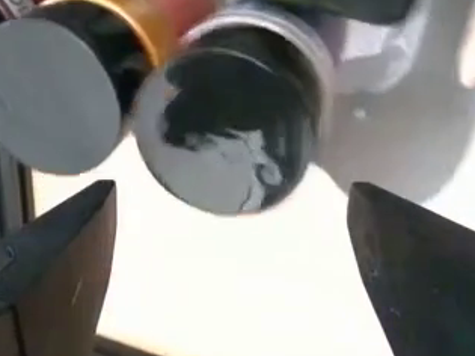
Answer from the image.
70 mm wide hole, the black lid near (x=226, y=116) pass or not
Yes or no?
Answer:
Yes
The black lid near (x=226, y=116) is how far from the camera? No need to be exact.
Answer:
About 11 cm from the camera.
